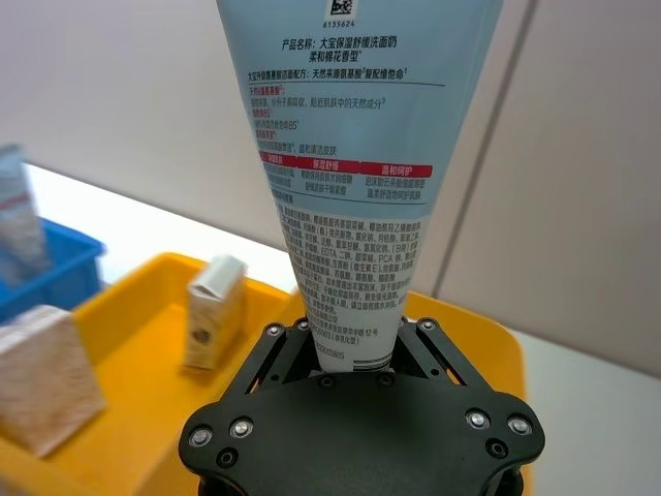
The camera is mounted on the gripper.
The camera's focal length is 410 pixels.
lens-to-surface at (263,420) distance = 107 millimeters
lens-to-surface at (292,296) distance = 332 millimeters
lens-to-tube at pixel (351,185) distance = 98 millimeters
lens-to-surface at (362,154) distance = 94 millimeters
